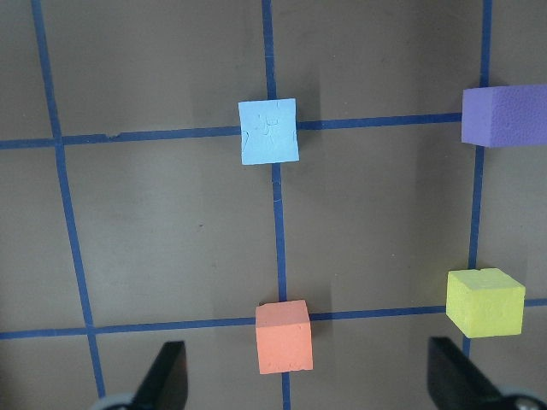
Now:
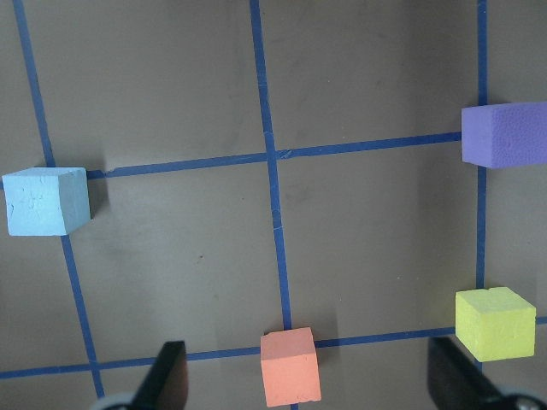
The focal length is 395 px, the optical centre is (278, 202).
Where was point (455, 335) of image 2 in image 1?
[445, 313]
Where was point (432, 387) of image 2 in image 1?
on the gripper
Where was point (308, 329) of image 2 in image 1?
[303, 301]
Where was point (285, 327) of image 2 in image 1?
[280, 299]
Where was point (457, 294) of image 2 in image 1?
[449, 273]
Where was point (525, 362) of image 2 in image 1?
[512, 340]
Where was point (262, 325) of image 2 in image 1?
[258, 296]
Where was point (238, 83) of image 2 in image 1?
[245, 53]
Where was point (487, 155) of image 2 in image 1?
[486, 134]
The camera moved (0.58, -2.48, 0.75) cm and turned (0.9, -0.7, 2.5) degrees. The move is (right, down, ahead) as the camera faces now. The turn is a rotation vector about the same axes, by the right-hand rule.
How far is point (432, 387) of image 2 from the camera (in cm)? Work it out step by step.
In image 1: it moves with the camera, so can't triangulate
Depth by eye ≈ 14.3 cm
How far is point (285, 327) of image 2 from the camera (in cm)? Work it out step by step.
In image 1: (280, 299)
Lens distortion: small
With the camera's turn undone = (280, 299) rotated by (-0.9, 0.7, -2.5) degrees = (289, 305)
Parallax in y = 305 − 327 = -22 px
Pixels from centre = 305 − 202 = 103 px
Depth = (focal length × move down − pixels from centre × move ahead) / parallax = (395 × (-2.48) − 103 × 0.75) / (-22) = (-979.6 − 77.25) / (-22) = -1056.85 / (-22) = 48.0 cm
